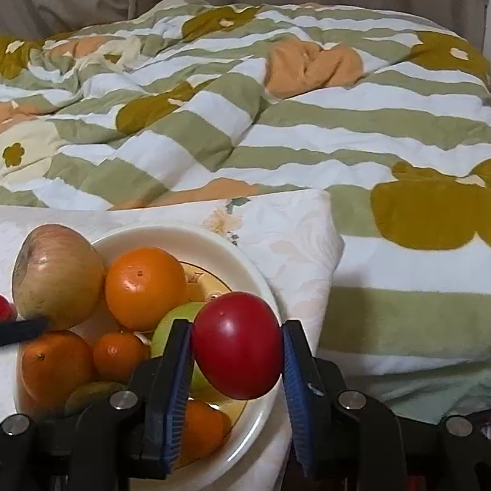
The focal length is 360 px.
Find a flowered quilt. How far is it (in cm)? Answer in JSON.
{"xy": [189, 101], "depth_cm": 64.3}
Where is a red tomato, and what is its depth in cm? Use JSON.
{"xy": [234, 334], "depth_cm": 10.5}
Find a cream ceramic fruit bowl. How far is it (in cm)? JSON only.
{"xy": [192, 244], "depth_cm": 26.2}
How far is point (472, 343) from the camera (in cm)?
31.3
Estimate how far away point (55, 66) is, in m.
0.911
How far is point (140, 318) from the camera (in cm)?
22.2
